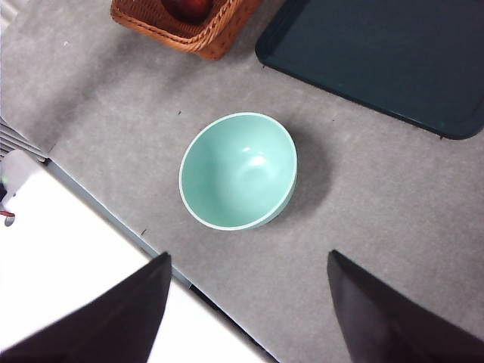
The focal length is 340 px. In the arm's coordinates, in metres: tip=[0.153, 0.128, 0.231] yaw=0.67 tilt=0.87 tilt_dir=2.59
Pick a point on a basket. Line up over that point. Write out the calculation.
Basket: pixel (209, 39)
Where the gripper would land: (336, 306)
Error right in the image ≈ -0.103 m
Error up in the image ≈ 0.282 m
Image right, in the arm's axes = (cos(yaw), sin(yaw)) = (cos(0.67), sin(0.67)) = (0.784, 0.621)
Image up, in the arm's axes = (-sin(yaw), cos(yaw)) = (-0.621, 0.784)
Move = error right × image right + error up × image up = -0.103 × (0.784, 0.621) + 0.282 × (-0.621, 0.784) = (-0.256, 0.157) m
Goal = tip + move = (0.153, 0.128) + (-0.256, 0.157) = (-0.103, 0.285) m
Length of the move = √((-0.256)² + 0.157²) = 0.300 m
Lined up already (within 0.02 m)? 0.300 ≥ 0.02, so no
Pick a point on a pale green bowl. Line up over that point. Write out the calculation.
Pale green bowl: pixel (239, 168)
Where the gripper would land: (336, 306)
Error right in the image ≈ -0.089 m
Error up in the image ≈ 0.144 m
Image right, in the arm's axes = (cos(yaw), sin(yaw)) = (cos(0.67), sin(0.67)) = (0.784, 0.621)
Image up, in the arm's axes = (-sin(yaw), cos(yaw)) = (-0.621, 0.784)
Move = error right × image right + error up × image up = -0.089 × (0.784, 0.621) + 0.144 × (-0.621, 0.784) = (-0.159, 0.058) m
Goal = tip + move = (0.153, 0.128) + (-0.159, 0.058) = (-0.006, 0.186) m
Length of the move = √((-0.159)² + 0.058²) = 0.169 m
Lined up already (within 0.02 m)? 0.169 ≥ 0.02, so no
